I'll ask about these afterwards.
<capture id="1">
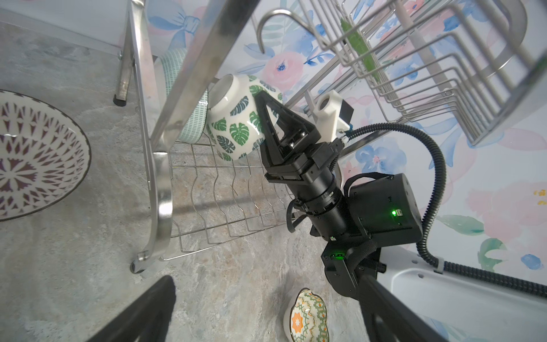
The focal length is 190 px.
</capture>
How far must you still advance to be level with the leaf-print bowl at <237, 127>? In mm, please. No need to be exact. 162 millimeters
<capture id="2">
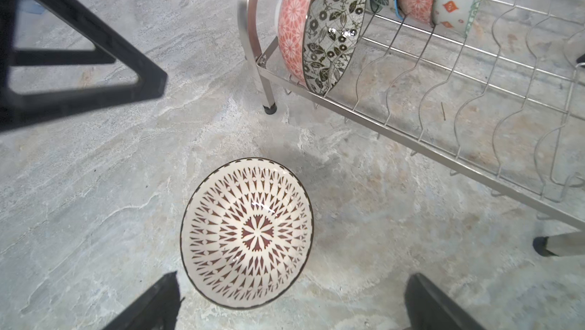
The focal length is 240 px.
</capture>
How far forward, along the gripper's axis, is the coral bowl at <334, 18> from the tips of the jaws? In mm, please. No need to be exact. 233 millimeters
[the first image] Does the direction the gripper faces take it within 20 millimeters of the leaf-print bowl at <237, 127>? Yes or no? No
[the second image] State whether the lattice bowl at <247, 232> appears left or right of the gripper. Left
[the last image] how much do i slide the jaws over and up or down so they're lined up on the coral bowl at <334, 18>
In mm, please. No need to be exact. Right: 49 millimeters, then up: 88 millimeters
